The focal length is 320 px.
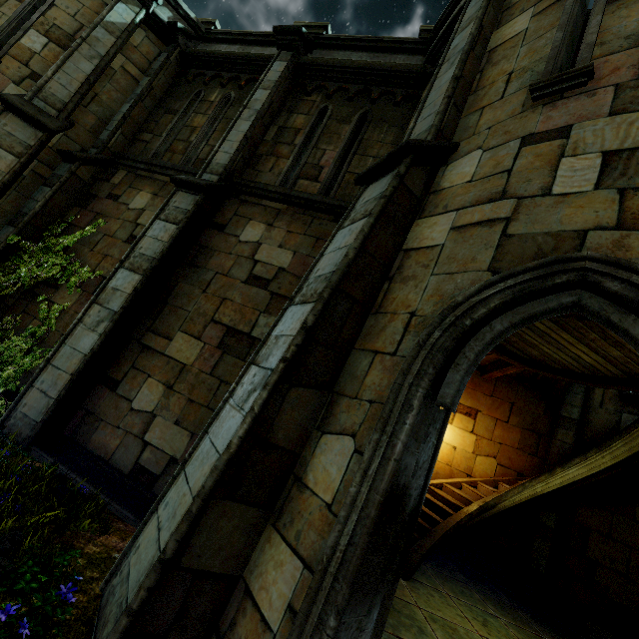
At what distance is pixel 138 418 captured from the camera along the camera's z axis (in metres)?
5.02

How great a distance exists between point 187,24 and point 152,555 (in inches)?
469

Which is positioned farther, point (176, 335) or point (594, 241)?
point (176, 335)

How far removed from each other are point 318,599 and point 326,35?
10388 mm

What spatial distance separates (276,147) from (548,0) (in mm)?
4971

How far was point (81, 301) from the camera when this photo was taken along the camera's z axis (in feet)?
20.5

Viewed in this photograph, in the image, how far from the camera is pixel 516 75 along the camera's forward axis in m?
3.87

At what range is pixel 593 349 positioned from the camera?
6.18m

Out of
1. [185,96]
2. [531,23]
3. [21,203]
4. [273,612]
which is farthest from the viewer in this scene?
[185,96]

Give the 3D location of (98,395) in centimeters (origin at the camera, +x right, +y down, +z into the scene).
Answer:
(-367, 127, 530)

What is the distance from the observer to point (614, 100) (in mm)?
2893

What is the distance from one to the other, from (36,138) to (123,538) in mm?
8008

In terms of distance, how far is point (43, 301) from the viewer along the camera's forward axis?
6418 mm

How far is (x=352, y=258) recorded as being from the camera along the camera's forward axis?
10.5 ft

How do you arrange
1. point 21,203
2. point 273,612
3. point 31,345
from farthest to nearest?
point 21,203 > point 31,345 > point 273,612

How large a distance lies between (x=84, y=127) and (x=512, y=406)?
14.0m

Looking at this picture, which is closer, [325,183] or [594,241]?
[594,241]

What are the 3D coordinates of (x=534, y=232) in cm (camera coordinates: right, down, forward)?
(178, -72, 265)

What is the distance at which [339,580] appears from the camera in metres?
2.12

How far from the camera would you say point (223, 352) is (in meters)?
5.27

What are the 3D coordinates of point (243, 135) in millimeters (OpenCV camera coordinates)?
(-1640, -3955, 6859)

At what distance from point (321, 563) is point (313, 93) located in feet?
28.9

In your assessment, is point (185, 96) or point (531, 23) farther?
point (185, 96)
